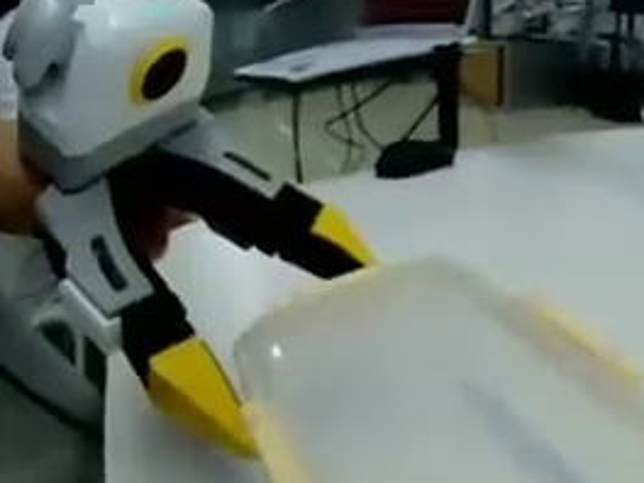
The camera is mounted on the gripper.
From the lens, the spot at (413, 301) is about 21.5 centimeters away.
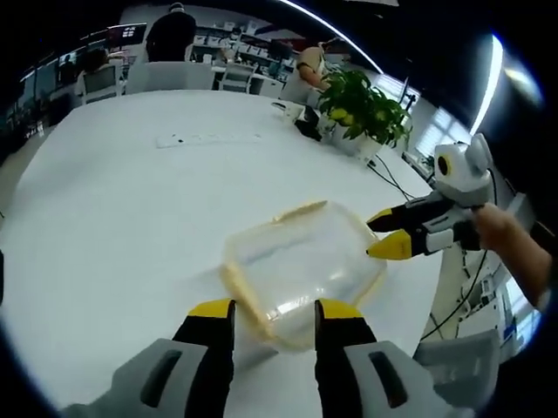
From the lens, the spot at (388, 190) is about 56.6 centimeters away.
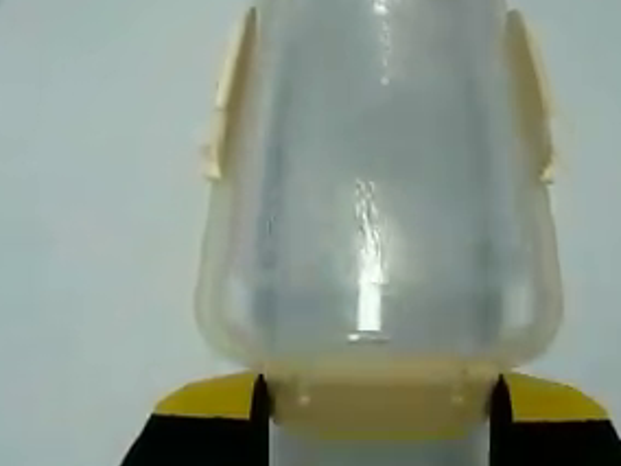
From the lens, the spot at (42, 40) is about 29.5 centimeters away.
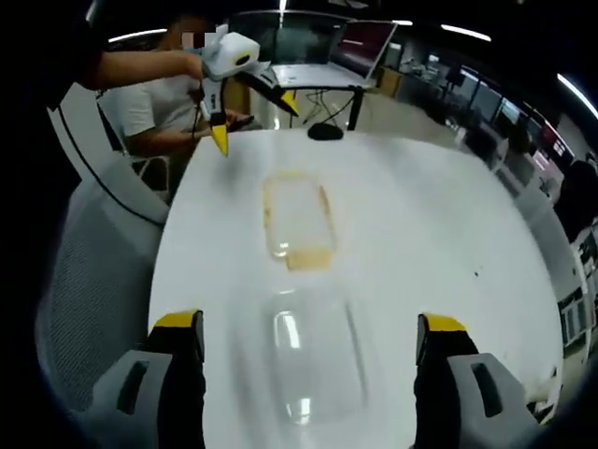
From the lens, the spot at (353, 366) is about 19.6 centimeters away.
